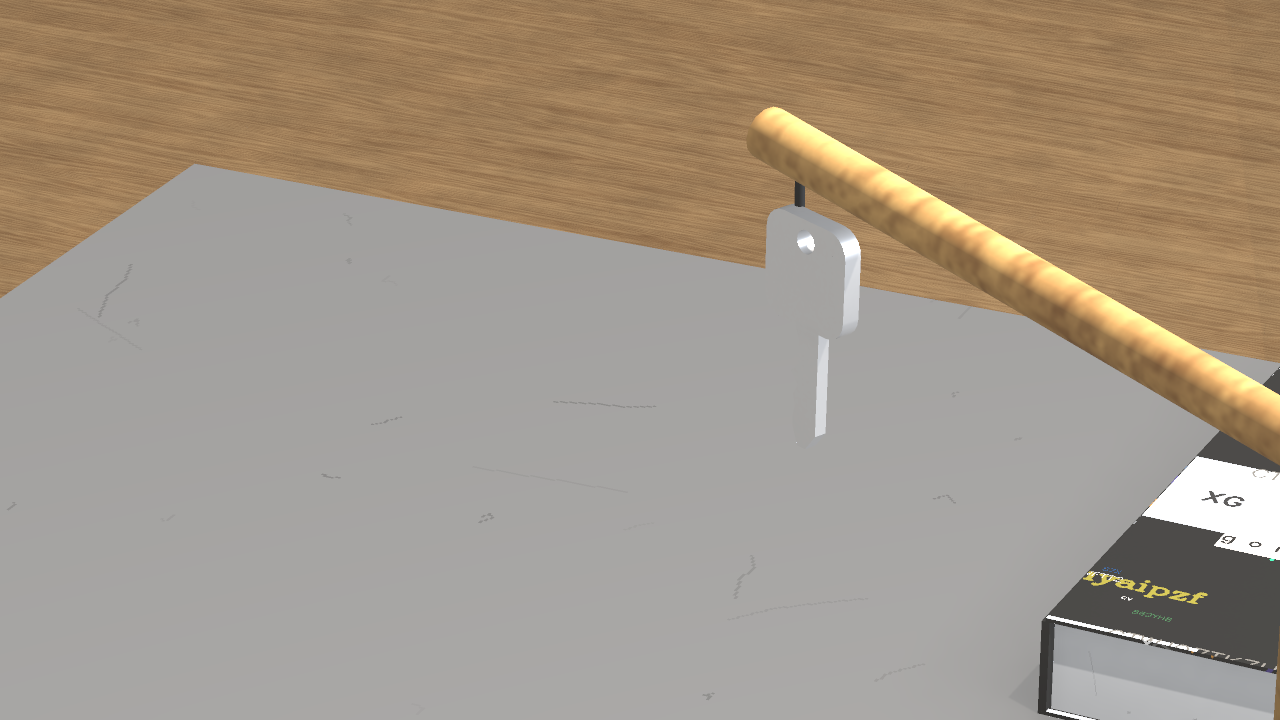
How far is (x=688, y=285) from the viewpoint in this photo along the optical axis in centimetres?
137.2

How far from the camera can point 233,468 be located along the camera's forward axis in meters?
1.264

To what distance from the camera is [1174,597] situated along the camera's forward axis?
114.6 cm

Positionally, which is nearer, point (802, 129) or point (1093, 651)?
point (802, 129)

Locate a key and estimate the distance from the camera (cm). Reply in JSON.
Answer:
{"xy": [812, 301], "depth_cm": 78.1}

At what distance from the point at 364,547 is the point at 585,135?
2.606 m

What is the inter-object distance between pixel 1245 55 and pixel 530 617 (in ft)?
9.379

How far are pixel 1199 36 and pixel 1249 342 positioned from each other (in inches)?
23.90

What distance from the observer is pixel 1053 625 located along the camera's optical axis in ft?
3.739

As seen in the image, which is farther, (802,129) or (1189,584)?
(1189,584)

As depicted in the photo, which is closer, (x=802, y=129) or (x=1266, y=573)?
(x=802, y=129)

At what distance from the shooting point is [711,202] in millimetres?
3700

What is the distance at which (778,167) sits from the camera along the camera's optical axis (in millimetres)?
778

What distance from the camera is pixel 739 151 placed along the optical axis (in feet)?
12.443

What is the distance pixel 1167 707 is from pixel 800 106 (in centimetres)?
276.0

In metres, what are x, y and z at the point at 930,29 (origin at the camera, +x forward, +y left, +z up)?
(4.036, -0.236, 0.268)

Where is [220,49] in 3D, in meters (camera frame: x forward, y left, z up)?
(3.986, 0.336, 0.249)

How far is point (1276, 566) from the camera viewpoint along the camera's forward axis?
1.161 metres
